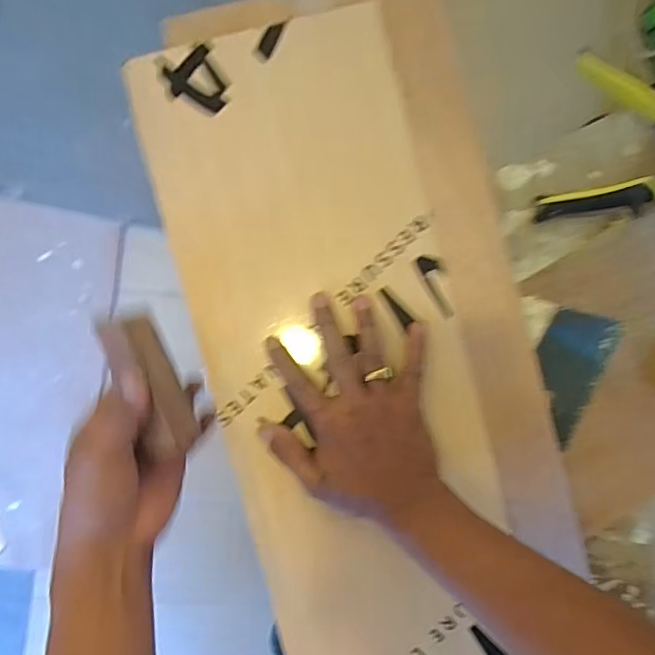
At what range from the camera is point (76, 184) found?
3.496ft

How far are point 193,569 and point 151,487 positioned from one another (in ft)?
2.688

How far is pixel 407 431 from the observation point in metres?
0.423

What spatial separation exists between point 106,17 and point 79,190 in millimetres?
331

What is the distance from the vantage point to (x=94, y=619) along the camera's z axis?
13.63 inches

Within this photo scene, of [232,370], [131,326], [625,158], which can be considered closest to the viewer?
[131,326]

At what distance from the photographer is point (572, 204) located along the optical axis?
0.481 meters

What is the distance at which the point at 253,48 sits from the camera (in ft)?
1.515

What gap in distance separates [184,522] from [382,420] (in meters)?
0.825

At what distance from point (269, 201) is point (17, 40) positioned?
908mm

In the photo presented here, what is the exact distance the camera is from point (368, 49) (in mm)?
458

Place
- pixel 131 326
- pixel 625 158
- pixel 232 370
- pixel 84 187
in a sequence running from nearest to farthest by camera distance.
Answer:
pixel 131 326 < pixel 232 370 < pixel 625 158 < pixel 84 187

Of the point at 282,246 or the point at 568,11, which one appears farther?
the point at 568,11

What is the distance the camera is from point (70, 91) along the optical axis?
1.083 m

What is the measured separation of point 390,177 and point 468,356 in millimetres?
162

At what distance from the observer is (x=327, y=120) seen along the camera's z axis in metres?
0.457

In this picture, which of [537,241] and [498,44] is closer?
[537,241]

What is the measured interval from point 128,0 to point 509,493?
1137 millimetres

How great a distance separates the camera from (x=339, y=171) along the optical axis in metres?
0.457

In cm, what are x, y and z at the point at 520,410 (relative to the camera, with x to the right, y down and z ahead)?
(16.5, 7.1, 44.6)

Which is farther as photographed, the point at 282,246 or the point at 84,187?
the point at 84,187

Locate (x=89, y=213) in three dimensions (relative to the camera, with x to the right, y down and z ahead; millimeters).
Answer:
(-441, -209, 1068)

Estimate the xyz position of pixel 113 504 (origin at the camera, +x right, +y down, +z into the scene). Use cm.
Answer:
(-14.7, 12.3, 37.5)
